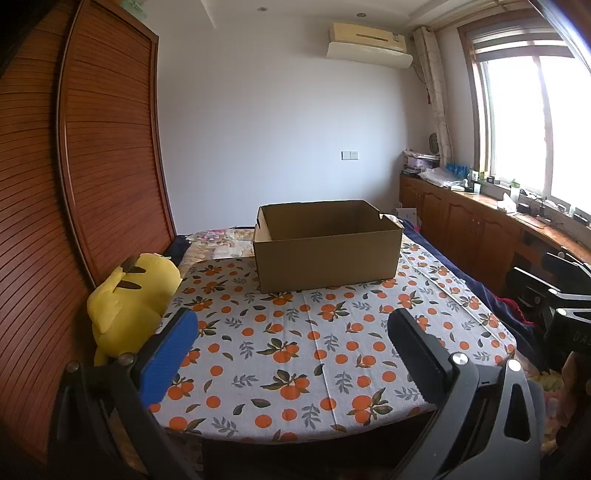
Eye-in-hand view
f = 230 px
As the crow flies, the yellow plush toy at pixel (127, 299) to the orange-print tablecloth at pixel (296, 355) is 523 mm.
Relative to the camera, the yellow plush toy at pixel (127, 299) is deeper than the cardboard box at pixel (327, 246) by 94 mm.
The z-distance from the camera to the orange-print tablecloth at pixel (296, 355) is 320 mm.
